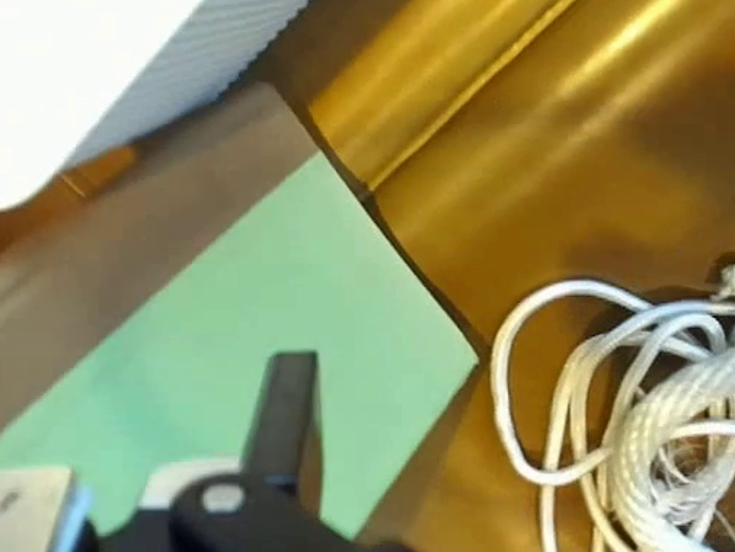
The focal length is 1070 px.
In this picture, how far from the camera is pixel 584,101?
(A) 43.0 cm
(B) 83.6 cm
(A)
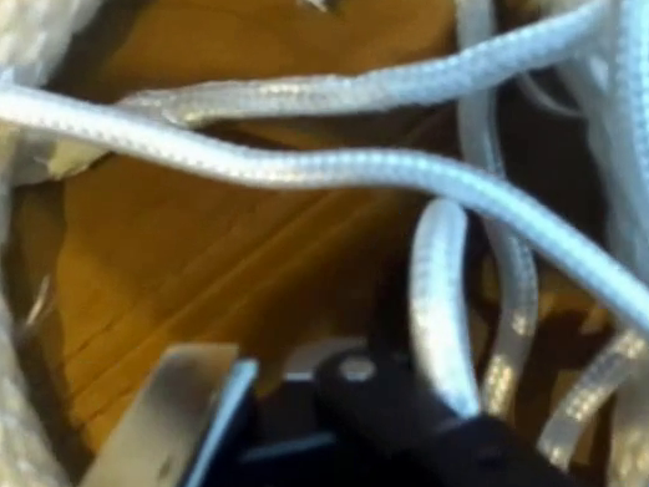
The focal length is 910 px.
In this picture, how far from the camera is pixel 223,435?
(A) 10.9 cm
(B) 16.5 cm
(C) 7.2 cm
(A)
